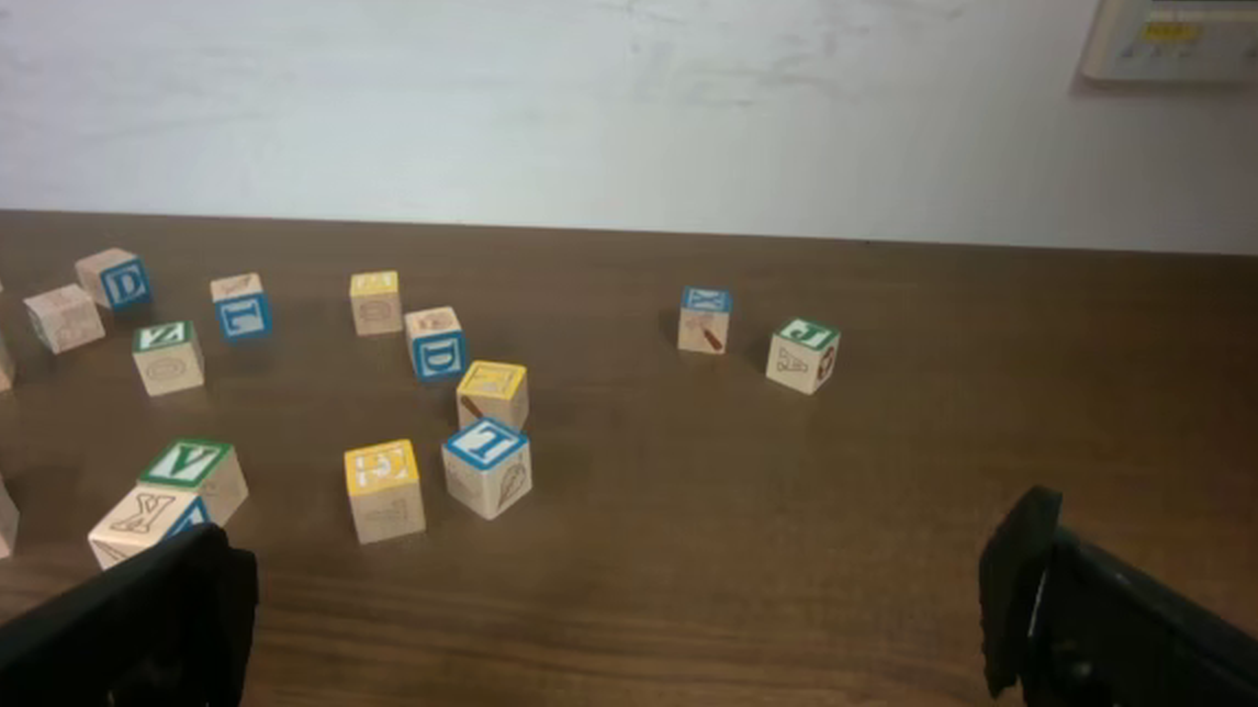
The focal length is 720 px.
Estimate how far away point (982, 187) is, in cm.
60.6
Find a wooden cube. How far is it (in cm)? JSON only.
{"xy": [380, 466], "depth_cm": 32.5}
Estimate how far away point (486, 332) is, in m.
0.487
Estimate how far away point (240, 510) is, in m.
0.340
